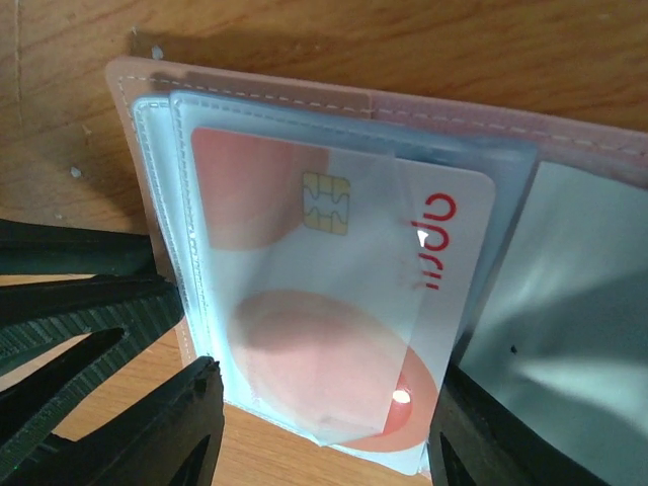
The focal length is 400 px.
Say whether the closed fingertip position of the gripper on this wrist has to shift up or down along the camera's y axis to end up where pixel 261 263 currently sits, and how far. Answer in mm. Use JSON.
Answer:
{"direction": "up", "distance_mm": 28}

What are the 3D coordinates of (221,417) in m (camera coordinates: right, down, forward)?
(-0.025, 0.043, 0.096)

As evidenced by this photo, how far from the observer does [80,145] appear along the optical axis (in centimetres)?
11.1

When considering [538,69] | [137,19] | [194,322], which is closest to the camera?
[538,69]

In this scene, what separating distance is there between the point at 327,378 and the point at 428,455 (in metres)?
0.03

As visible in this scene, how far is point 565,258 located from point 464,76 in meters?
0.03

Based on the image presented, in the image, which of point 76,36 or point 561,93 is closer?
point 561,93

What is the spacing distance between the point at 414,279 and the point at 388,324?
12 millimetres

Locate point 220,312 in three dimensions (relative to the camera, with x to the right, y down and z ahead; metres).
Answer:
(-0.026, 0.018, 0.098)

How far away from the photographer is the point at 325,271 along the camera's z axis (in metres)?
0.08

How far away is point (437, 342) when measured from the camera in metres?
0.08

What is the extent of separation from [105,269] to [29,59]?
2.27 inches

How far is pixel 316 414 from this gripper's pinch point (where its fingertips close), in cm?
1.4

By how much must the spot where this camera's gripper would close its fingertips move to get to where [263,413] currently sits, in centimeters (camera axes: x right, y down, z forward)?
(-1.9, 1.7, 1.7)

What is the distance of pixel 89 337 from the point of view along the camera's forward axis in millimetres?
104

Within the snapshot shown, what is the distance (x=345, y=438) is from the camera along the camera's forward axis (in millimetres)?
102

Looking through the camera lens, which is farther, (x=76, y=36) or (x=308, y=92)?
(x=76, y=36)

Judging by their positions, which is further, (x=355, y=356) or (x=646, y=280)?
(x=355, y=356)

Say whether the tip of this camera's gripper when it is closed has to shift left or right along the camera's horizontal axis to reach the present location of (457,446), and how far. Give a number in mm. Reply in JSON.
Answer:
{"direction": "right", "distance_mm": 25}

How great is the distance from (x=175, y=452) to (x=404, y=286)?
5.1 cm

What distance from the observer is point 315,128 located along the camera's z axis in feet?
0.21

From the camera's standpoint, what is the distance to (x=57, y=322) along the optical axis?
0.09m

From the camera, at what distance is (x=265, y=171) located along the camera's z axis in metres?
0.07

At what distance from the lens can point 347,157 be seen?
6.4 cm

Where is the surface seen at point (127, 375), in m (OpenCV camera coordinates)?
(-0.092, 0.063, 0.185)

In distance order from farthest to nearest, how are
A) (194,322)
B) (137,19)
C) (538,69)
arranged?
(194,322) > (137,19) > (538,69)

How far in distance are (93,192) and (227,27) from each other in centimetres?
7.4
